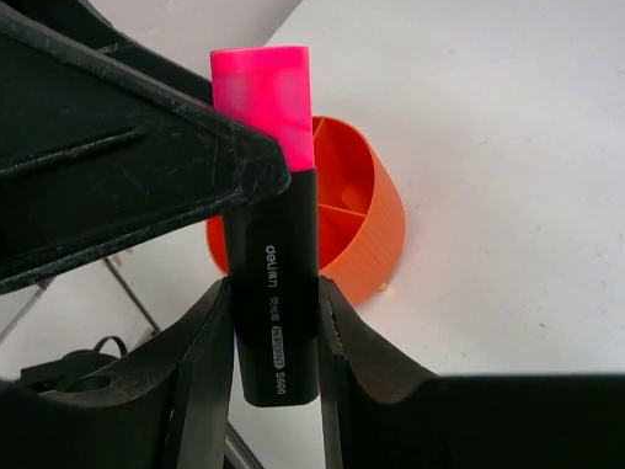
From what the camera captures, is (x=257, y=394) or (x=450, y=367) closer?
(x=257, y=394)

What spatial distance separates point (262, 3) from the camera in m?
0.625

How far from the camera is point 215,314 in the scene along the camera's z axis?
0.365ft

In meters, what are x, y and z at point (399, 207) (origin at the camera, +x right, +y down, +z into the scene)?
(0.066, -0.021, 0.375)

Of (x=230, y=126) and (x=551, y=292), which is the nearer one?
(x=230, y=126)

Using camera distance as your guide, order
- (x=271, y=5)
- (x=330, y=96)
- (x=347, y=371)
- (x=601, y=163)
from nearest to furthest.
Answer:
(x=347, y=371) < (x=601, y=163) < (x=330, y=96) < (x=271, y=5)

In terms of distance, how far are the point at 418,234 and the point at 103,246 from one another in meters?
0.327

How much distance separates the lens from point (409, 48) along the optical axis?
501mm

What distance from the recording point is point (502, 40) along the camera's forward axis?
0.452 m

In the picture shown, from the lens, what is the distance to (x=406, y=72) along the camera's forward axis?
0.489 metres

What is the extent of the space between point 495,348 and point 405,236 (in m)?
0.115

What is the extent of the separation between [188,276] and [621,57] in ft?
1.432

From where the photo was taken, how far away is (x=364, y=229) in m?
0.324

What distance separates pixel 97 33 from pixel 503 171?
324mm

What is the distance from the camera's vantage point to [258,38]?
0.643 meters

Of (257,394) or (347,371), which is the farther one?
(257,394)

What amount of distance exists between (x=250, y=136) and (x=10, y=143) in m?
0.052

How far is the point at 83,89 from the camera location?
102 mm

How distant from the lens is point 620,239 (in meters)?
0.338

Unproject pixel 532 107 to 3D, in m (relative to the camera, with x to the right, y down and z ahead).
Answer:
(0.184, -0.106, 0.410)

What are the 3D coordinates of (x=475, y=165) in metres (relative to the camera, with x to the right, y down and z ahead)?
(0.137, -0.058, 0.411)

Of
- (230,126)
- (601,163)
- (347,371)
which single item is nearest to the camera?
(347,371)

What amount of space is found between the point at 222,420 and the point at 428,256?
312 millimetres
